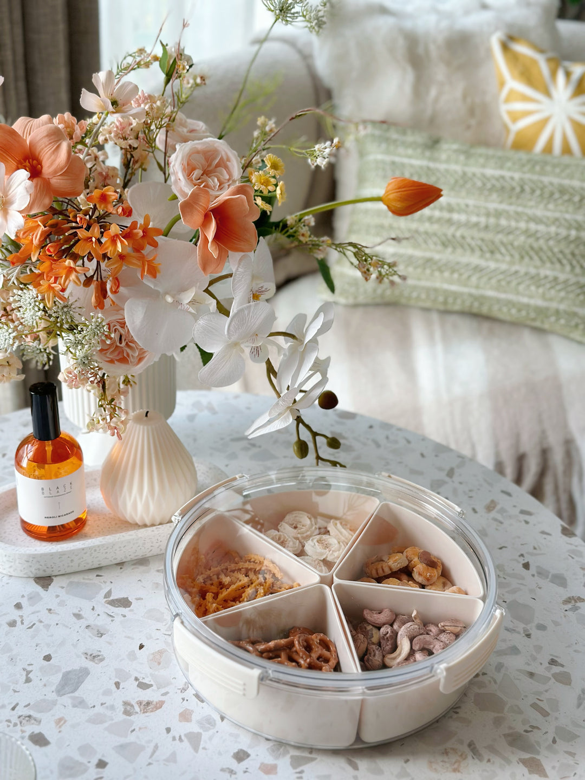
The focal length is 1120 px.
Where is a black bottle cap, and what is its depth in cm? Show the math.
Pixel: (44, 411)
Endpoints: (41, 382), (47, 441)
Size in the image = √((47 − 41)² + (441 − 382)²) = 59 px
True size ≈ 5.1 cm
Distance = focal length × true size ÷ size in the image = 1120 × 5.1 ÷ 59 = 96.8 cm
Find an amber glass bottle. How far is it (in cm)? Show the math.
Pixel: (50, 473)
Endpoints: (42, 382), (54, 540)
Size in the image = √((54 − 42)² + (540 − 382)²) = 158 px
True size ≈ 14.0 cm
Distance = focal length × true size ÷ size in the image = 1120 × 14.0 ÷ 158 = 99.2 cm
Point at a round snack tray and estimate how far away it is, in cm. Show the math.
Pixel: (329, 608)
Endpoints: (172, 612), (500, 608)
Size in the image = √((500 − 172)² + (612 − 608)²) = 328 px
True size ≈ 26.3 cm
Distance = focal length × true size ÷ size in the image = 1120 × 26.3 ÷ 328 = 89.8 cm
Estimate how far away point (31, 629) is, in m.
0.948
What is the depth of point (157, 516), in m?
1.034
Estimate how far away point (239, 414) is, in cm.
130.2
